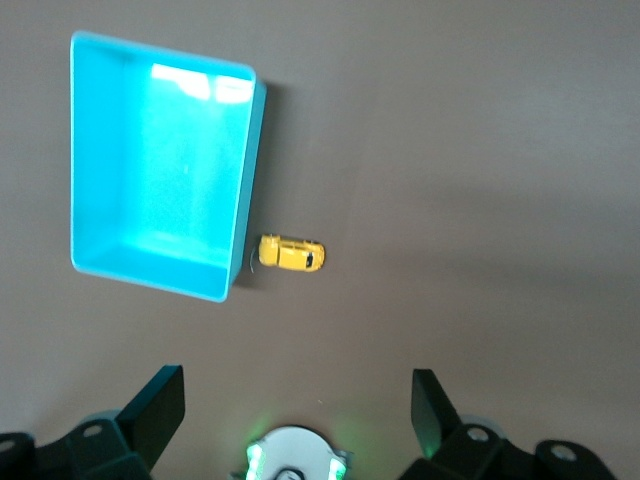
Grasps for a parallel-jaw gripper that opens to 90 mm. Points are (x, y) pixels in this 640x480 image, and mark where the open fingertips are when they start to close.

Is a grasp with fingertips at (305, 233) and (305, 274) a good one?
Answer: Yes

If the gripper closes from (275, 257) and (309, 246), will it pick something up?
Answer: No

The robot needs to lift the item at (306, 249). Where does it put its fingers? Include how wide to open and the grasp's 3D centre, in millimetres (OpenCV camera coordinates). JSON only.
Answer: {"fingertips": [[281, 271], [290, 230]], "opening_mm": 73, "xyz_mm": [-60, 11, 631]}

